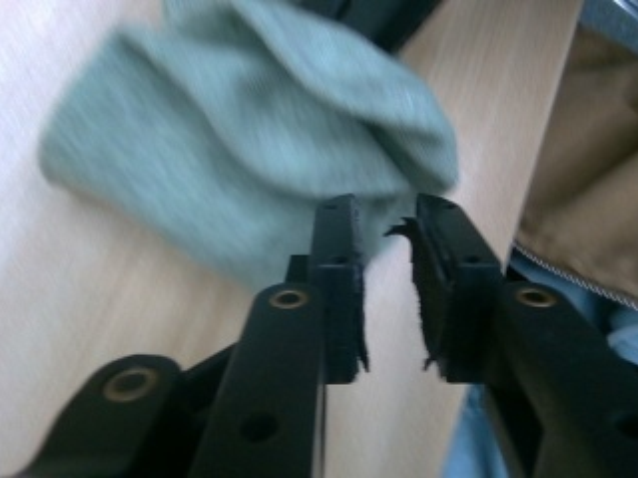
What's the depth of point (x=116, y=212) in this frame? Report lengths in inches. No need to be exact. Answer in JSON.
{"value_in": 5}

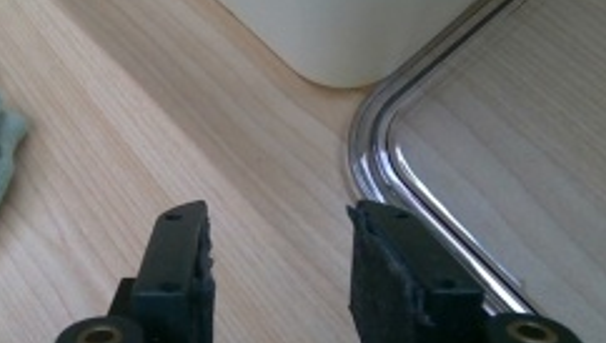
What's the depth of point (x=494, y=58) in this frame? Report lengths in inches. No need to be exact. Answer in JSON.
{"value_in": 8}

